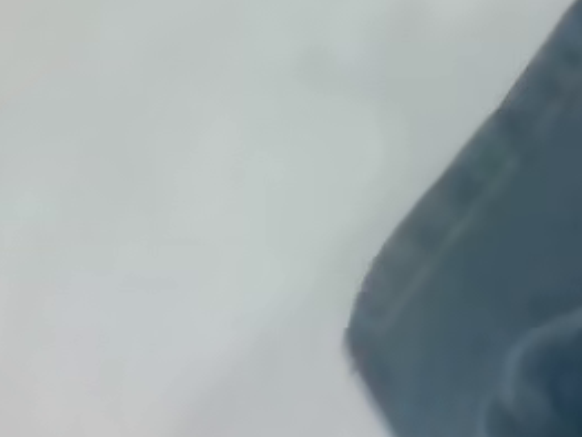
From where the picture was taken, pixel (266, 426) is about 46 centimetres away.
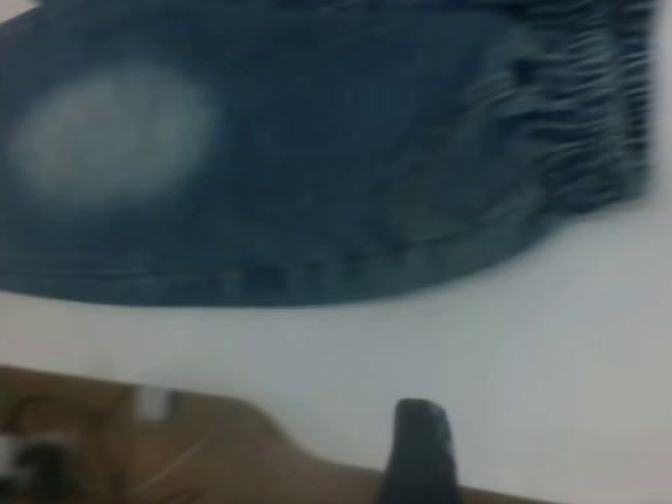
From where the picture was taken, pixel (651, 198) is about 39 centimetres away.
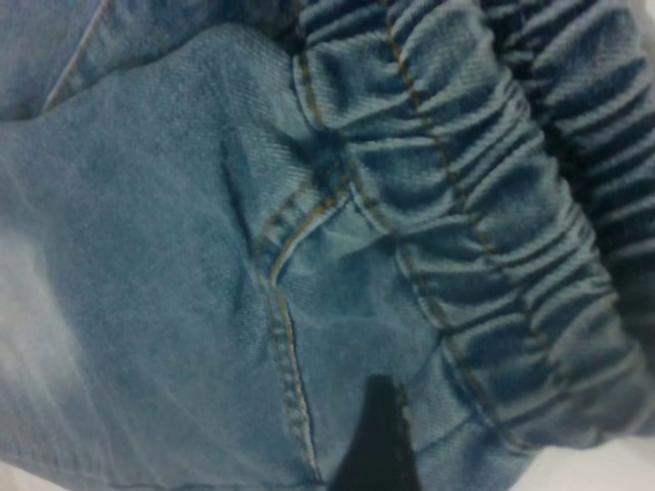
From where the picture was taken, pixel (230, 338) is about 22 centimetres away.
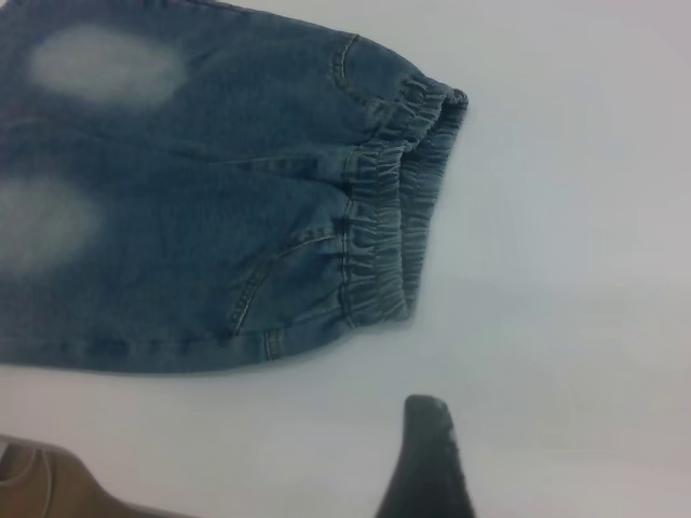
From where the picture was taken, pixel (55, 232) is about 53 centimetres away.
